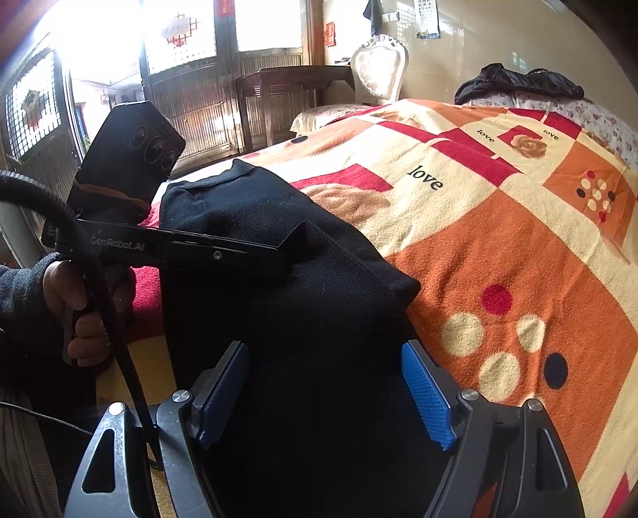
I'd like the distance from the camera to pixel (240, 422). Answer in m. approximately 0.097 metres
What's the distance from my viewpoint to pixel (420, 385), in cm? approximately 8.7 centimetres
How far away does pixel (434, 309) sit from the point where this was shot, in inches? approximately 6.1 inches
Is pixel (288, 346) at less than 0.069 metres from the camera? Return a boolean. false
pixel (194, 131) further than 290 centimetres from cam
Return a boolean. false
